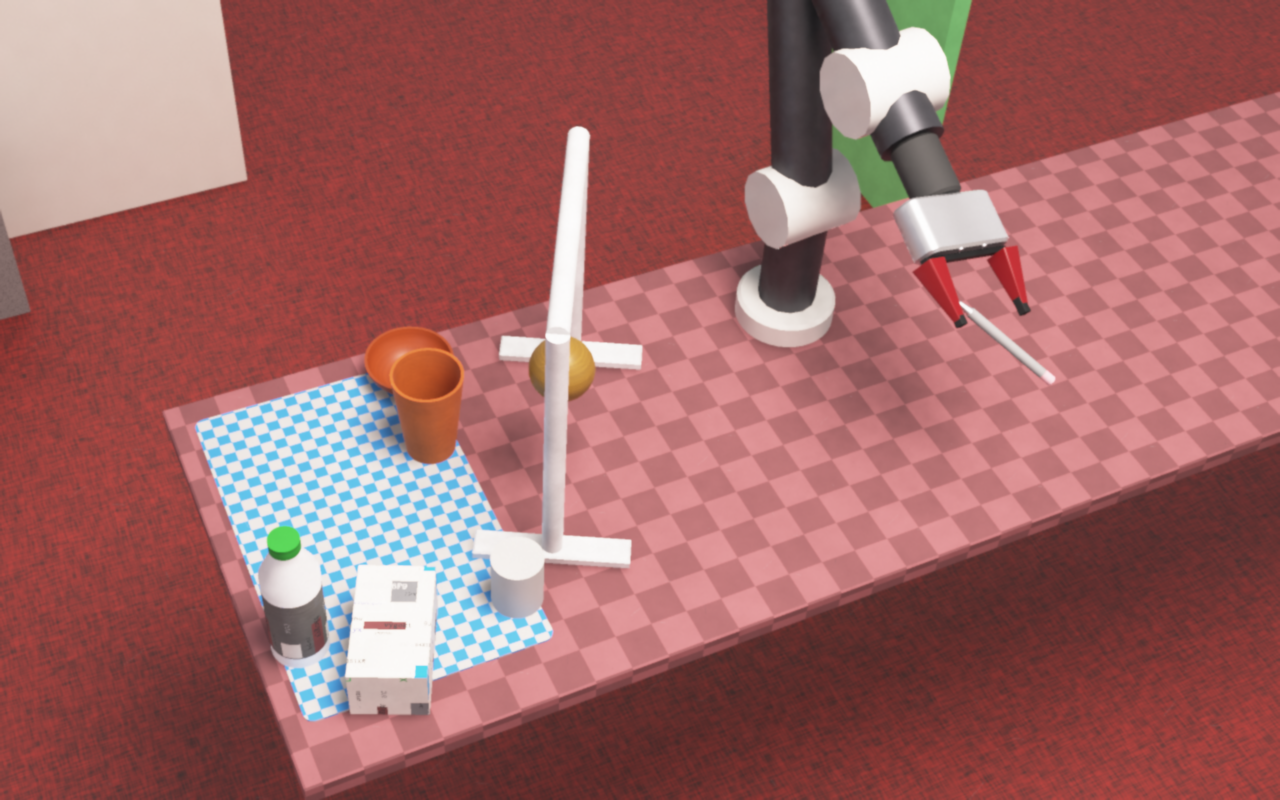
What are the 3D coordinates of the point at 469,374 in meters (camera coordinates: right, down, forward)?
(-0.191, -0.029, 1.893)

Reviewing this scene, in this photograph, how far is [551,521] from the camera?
1.673 m

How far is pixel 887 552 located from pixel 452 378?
1.606 ft

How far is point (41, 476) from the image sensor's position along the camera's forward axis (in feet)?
9.084

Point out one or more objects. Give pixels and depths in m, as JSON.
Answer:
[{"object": "cup", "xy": [428, 417], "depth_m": 1.730}, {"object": "cylinder", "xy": [517, 577], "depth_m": 1.625}]

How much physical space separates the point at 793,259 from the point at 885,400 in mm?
191

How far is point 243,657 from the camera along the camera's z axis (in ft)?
8.387

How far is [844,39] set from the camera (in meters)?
1.641

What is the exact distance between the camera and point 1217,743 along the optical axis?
2.548m

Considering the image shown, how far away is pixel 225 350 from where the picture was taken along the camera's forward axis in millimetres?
2981

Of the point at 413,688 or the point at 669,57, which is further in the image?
the point at 669,57

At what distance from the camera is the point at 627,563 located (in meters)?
1.712

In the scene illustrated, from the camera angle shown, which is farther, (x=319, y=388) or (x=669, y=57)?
(x=669, y=57)

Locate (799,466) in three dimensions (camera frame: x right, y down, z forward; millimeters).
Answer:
(173, 72, 1828)

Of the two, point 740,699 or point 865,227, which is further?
point 740,699

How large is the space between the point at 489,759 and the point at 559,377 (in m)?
1.100

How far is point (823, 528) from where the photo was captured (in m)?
1.772

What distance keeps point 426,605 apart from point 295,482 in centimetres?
26.0
